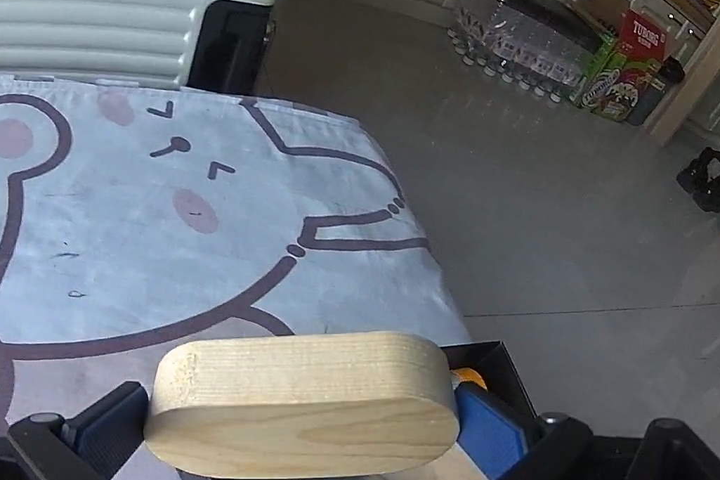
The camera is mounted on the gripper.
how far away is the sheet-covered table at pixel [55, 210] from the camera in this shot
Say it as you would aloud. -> thirty-five centimetres
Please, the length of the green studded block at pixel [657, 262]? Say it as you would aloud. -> no green studded block in view
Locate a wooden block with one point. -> [301, 407]
